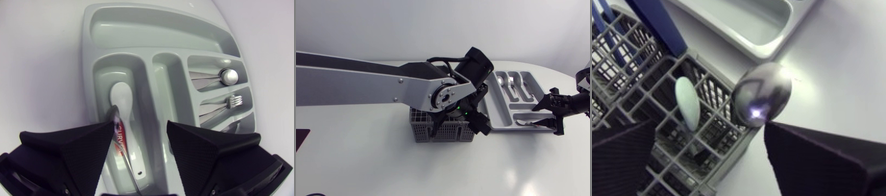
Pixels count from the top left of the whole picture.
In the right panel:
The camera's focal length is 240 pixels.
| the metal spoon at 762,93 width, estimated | 33 mm |
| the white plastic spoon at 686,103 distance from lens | 102 mm |
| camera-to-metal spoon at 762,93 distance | 107 mm |
